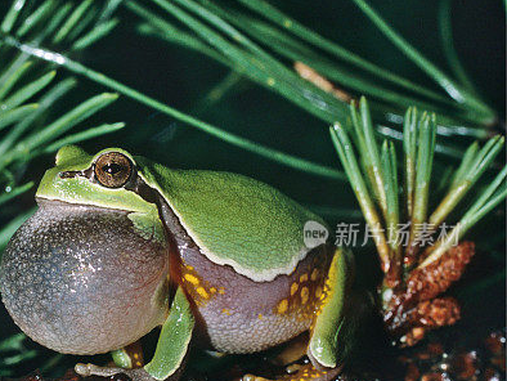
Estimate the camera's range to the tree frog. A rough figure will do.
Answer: 5 inches from the camera.
